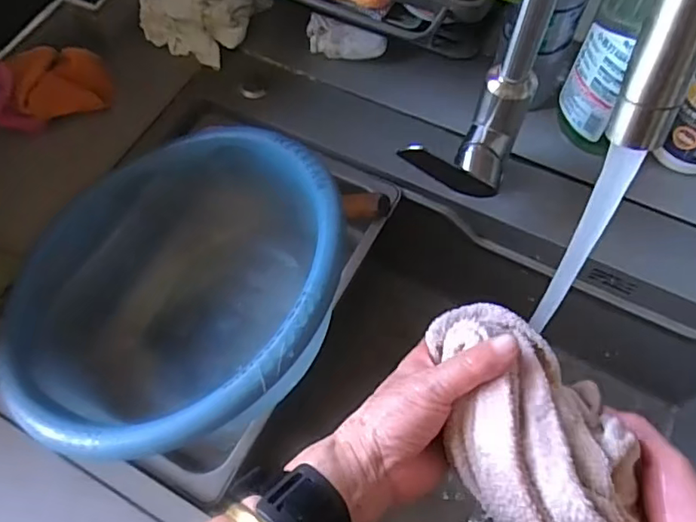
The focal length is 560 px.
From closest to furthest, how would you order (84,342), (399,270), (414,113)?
(84,342) → (414,113) → (399,270)

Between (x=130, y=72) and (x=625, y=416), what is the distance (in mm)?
617

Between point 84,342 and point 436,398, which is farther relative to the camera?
point 84,342

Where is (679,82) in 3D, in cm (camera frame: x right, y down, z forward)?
(12.6, -6.8, 21.7)

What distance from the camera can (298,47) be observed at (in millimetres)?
652

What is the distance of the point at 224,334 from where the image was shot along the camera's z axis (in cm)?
55.7

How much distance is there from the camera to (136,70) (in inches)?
26.17

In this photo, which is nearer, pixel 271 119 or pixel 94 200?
pixel 94 200

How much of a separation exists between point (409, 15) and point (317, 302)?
298mm

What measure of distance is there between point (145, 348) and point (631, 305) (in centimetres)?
47.6

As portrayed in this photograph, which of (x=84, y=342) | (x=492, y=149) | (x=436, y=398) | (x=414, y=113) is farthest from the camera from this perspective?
(x=414, y=113)

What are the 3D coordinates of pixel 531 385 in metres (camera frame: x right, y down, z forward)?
(0.105, 0.071, 0.325)

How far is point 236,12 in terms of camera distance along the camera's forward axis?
2.172 ft

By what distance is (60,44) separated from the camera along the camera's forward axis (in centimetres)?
61.3

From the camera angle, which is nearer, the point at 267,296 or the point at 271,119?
the point at 267,296

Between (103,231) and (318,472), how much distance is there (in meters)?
0.38

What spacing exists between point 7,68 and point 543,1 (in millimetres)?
526

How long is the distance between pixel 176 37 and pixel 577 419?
0.58 m

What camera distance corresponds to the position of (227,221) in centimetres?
59.5

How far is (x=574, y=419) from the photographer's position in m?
0.32

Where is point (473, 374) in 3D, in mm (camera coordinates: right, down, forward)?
(70, 64, 318)

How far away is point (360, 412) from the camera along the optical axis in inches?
12.73

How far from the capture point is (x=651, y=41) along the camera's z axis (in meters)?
0.21
